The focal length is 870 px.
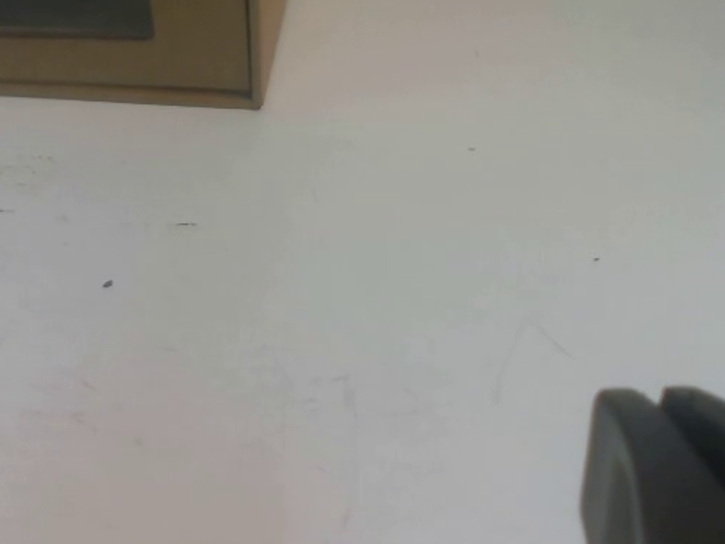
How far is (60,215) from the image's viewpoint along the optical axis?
0.38 meters

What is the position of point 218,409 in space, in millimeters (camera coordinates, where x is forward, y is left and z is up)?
(295, 49, -47)

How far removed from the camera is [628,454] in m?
0.10

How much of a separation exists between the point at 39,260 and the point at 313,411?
0.453 ft

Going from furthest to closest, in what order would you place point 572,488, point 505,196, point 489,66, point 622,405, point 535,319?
point 489,66 > point 505,196 > point 535,319 > point 572,488 > point 622,405

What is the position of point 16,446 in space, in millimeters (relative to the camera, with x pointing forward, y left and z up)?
(280, 112, -56)

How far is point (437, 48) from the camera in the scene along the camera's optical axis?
51.3 cm

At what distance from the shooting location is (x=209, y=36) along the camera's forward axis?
426 mm

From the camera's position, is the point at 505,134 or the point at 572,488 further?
the point at 505,134

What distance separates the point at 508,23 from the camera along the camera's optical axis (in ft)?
1.78

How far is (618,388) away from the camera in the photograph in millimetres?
310

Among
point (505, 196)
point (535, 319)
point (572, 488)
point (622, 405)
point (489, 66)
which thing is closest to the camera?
point (622, 405)

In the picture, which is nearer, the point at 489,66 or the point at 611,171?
the point at 611,171

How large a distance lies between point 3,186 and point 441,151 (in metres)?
0.20

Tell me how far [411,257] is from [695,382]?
0.382ft

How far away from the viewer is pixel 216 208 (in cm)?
38.5

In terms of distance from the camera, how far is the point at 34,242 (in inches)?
14.20

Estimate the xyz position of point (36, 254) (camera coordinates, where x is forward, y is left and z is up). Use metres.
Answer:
(0.355, 0.133, 0.007)

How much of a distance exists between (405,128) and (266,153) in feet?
0.24

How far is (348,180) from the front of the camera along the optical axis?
1.329 feet

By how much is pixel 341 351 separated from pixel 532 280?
0.09 meters

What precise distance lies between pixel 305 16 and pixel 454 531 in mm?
370

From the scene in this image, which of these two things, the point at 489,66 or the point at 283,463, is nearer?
the point at 283,463
